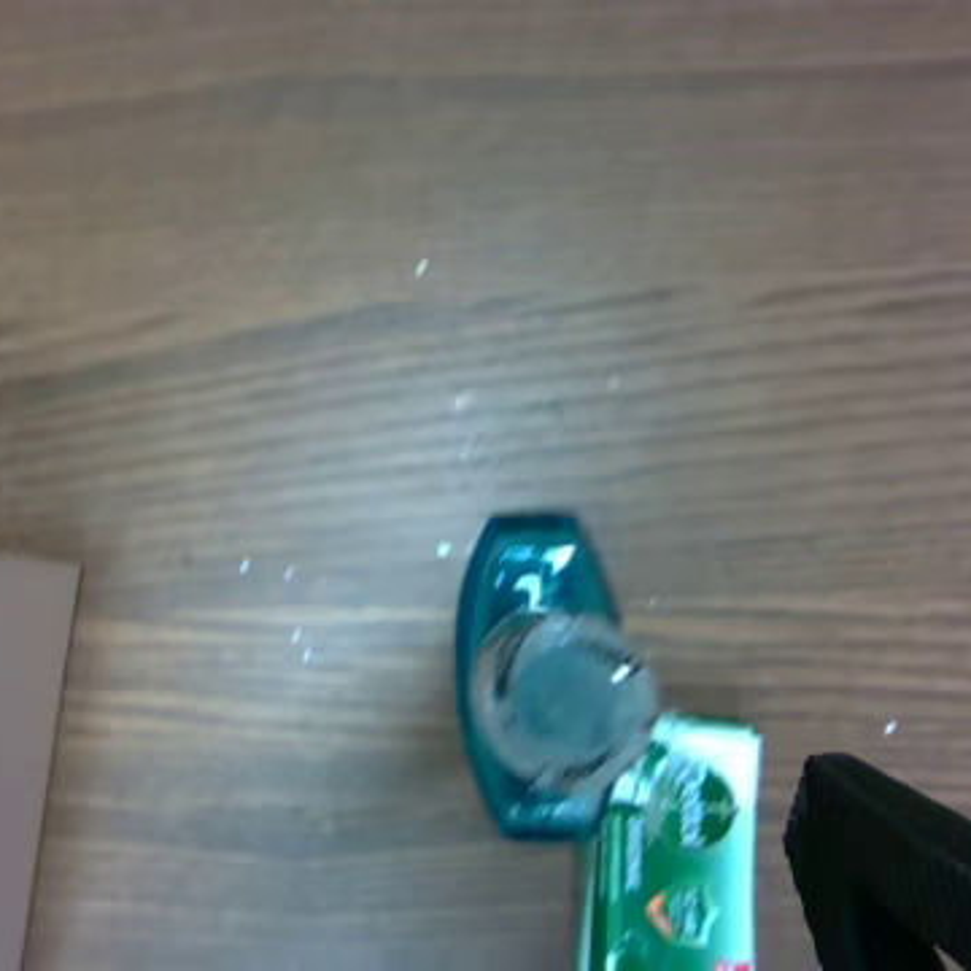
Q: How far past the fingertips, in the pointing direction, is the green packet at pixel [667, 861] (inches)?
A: Roughly 5.3 inches ahead of the tips.
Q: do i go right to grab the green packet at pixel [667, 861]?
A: Yes
